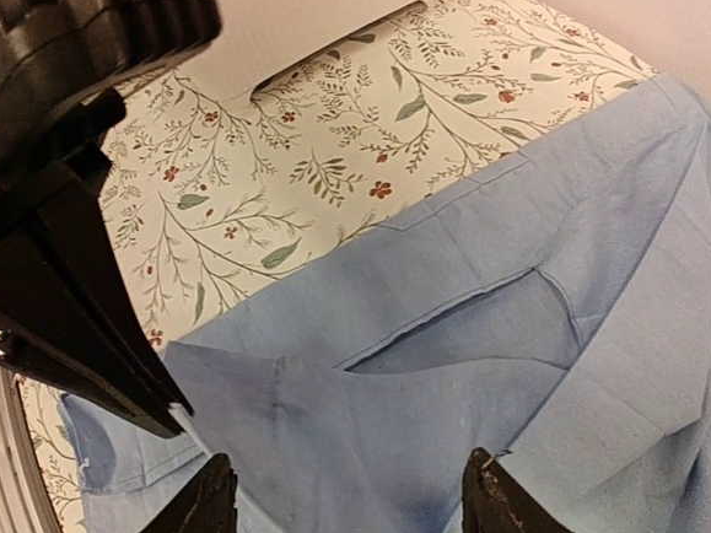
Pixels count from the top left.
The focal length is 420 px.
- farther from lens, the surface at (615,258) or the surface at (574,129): The surface at (574,129)
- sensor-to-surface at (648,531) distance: 7.0 inches
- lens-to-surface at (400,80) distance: 14.5 inches
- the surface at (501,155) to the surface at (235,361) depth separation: 1.7 inches
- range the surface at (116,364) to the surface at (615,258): 10.9 inches
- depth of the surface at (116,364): 4.0 inches
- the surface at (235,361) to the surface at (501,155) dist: 9.9 inches
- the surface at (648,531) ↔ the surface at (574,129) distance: 11.6 inches
